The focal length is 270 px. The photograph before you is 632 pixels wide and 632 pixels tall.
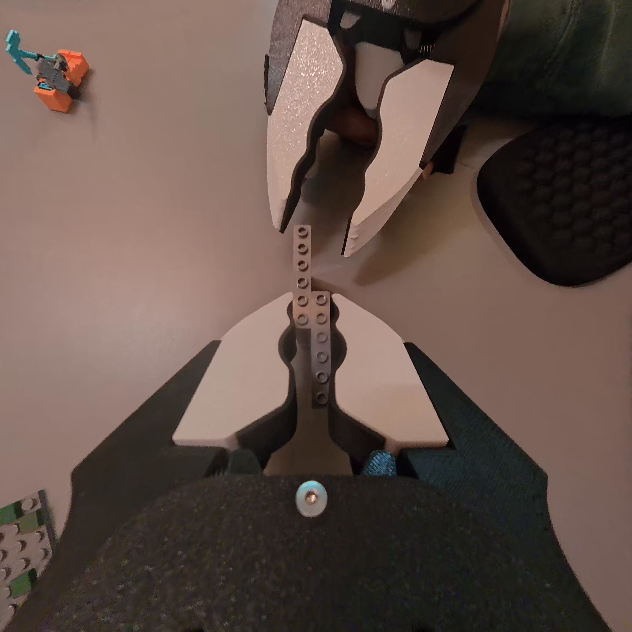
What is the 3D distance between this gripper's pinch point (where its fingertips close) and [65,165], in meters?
0.19

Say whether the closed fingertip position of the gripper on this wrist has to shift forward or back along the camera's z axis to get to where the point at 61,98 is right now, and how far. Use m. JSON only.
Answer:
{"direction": "forward", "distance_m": 0.037}

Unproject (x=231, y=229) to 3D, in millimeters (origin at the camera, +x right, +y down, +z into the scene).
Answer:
(-58, -60, 183)

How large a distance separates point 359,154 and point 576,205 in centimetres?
16.6

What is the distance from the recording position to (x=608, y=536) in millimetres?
166

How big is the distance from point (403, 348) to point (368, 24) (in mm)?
147

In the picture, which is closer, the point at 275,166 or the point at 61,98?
the point at 275,166

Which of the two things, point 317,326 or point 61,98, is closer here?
point 317,326

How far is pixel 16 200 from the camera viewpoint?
16.9cm

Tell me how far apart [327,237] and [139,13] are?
0.790 ft

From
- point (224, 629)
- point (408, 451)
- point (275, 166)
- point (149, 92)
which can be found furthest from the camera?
point (149, 92)

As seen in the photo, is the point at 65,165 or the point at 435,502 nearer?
the point at 435,502

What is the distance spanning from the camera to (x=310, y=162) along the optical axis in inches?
5.67

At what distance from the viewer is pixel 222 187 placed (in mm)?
189

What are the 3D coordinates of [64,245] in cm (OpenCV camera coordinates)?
(-15.8, -4.5, 16.7)

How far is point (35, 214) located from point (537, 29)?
1.130 ft

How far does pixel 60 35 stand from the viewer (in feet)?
0.66

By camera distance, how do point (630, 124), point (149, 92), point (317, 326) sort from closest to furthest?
point (317, 326), point (149, 92), point (630, 124)

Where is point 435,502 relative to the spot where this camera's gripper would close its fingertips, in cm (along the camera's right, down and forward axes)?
(2.3, 4.4, -9.5)

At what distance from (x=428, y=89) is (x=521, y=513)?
0.509 feet

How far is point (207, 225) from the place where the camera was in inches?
7.13

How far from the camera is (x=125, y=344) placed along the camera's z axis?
0.520 feet

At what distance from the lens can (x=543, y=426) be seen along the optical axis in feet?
0.58

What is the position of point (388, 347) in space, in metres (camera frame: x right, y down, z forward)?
(0.025, 0.011, 0.092)

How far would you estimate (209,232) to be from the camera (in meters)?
0.18

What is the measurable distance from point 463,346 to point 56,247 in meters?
0.27

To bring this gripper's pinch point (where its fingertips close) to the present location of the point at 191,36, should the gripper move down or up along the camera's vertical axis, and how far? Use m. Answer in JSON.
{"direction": "up", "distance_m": 0.217}
